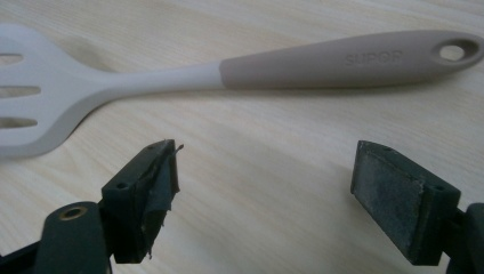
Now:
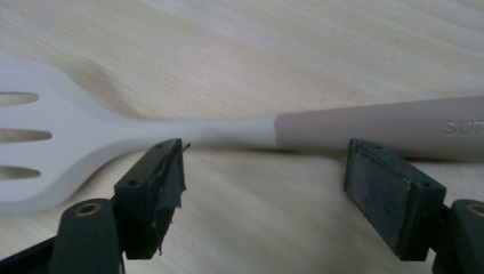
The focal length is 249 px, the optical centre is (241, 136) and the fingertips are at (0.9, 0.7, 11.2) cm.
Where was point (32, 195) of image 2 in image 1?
[33, 140]
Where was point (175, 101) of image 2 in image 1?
[149, 57]
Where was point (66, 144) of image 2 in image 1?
[55, 96]
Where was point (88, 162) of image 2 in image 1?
[76, 111]
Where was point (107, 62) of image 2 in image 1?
[94, 36]
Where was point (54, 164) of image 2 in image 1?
[46, 114]
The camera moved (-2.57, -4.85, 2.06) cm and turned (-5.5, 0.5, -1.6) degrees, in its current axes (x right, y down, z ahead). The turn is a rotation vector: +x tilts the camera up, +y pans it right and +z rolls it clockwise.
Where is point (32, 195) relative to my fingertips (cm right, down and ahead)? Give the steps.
In image 1: (33, 140)
Lens distortion: small
Corrected for the turn = (33, 140) rotated by (5.5, -0.5, 1.6) degrees = (29, 110)
Disparity in y = 110 − 195 = -85 px
Pixels from centre = 110 − 136 = -26 px
Depth = (focal length × move down − pixels from centre × move ahead) ÷ disparity = (249 × (-4.85) − (-26) × 2.06) ÷ (-85) = (-1207.65 − (-53.56)) ÷ (-85) = -1154.09 ÷ (-85) = 13.6 cm
Right of the camera = (x − centre x) × depth ÷ focal length = (32 − 241) × 13.6 ÷ 249 = -11.4 cm
Down from the camera = (y − centre y) × depth ÷ focal length = (195 − 136) × 13.6 ÷ 249 = 3.2 cm
From the fingertips = (right, down, depth) − fingertips = (-11.4, 3.2, 13.6) − (0.9, 0.7, 11.2) = (-12.3, 2.5, 2.4) cm
Between the fingers? no
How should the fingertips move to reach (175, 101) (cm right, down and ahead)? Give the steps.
In image 1: (149, 57)
Lens distortion: small
Corrected for the turn = (149, 57) rotated by (5.5, -0.5, 1.6) degrees = (146, 27)
Disparity in y = 27 − 101 = -74 px
Pixels from centre = 27 − 136 = -109 px
Depth = (focal length × move down − pixels from centre × move ahead) ÷ disparity = (249 × (-4.85) − (-109) × 2.06) ÷ (-74) = (-1207.65 − (-224.54)) ÷ (-74) = -983.11 ÷ (-74) = 13.3 cm
Right of the camera = (x − centre x) × depth ÷ focal length = (175 − 241) × 13.3 ÷ 249 = -3.5 cm
Down from the camera = (y − centre y) × depth ÷ focal length = (101 − 136) × 13.3 ÷ 249 = -1.9 cm
From the fingertips = (right, down, depth) − fingertips = (-3.5, -1.9, 13.3) − (0.9, 0.7, 11.2) = (-4.4, -2.6, 2.1) cm
Between the fingers? no
